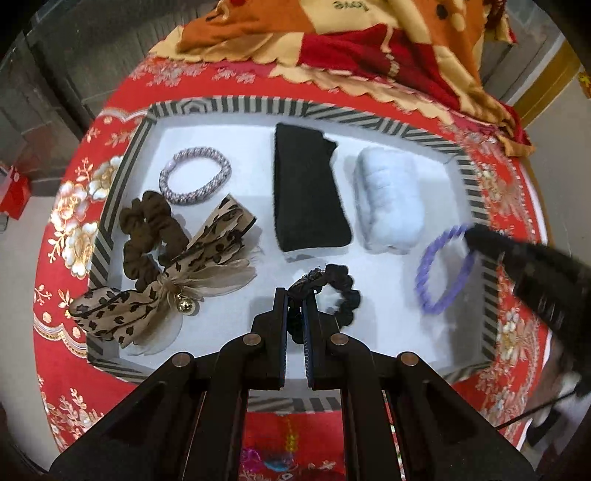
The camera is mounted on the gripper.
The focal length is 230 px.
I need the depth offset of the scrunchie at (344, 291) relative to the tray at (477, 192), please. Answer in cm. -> -3.0
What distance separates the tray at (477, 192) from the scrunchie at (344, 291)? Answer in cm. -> 18.0
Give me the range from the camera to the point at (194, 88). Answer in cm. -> 21.8
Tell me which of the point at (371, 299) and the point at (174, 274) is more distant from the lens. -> point at (371, 299)
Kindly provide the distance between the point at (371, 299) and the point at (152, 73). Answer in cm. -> 40.6
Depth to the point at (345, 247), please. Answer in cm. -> 17.5
